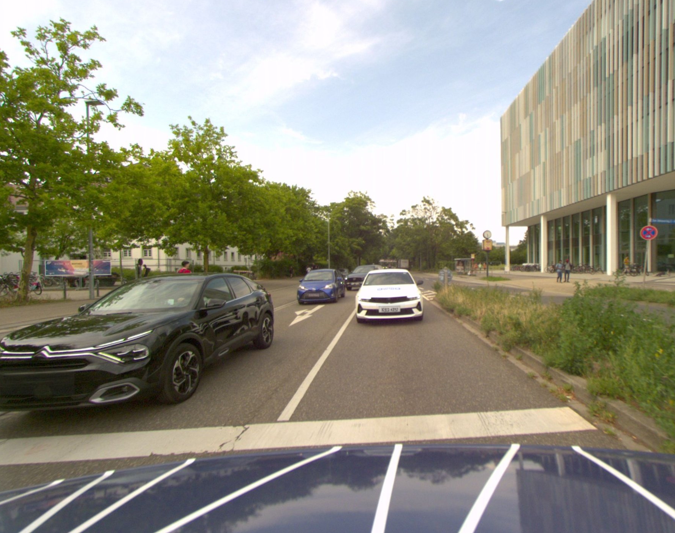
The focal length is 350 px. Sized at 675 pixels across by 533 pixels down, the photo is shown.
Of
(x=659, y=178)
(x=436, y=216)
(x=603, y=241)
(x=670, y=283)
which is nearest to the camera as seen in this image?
(x=670, y=283)

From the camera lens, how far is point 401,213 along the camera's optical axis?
2818 inches

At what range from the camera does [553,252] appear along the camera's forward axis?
5632cm

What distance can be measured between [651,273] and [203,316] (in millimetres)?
37912

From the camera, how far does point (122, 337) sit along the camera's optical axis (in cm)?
436

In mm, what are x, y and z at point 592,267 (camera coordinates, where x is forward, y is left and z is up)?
(38174, -31979, -79)

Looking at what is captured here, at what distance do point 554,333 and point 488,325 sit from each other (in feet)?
7.03

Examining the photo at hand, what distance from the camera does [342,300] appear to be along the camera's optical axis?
17410 mm

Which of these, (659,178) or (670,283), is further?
(659,178)

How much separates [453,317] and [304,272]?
157 feet

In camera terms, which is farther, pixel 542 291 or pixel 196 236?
pixel 196 236

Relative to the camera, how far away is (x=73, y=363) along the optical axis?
12.2 ft

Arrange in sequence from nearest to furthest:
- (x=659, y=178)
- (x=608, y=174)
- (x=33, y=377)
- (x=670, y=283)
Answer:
(x=33, y=377) < (x=670, y=283) < (x=659, y=178) < (x=608, y=174)

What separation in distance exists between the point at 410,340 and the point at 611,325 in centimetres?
416

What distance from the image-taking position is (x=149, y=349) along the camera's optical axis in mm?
4160

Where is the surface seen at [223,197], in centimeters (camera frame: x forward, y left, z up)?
(3137, 910, 578)

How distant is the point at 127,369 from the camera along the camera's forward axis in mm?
4026

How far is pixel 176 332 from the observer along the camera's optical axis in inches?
182

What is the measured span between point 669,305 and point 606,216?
108 feet

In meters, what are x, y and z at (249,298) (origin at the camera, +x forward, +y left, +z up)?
(6.83, 1.55, -0.60)

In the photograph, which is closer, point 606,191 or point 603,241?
point 606,191

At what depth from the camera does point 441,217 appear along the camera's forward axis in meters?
68.6

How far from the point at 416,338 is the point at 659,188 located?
34692 mm
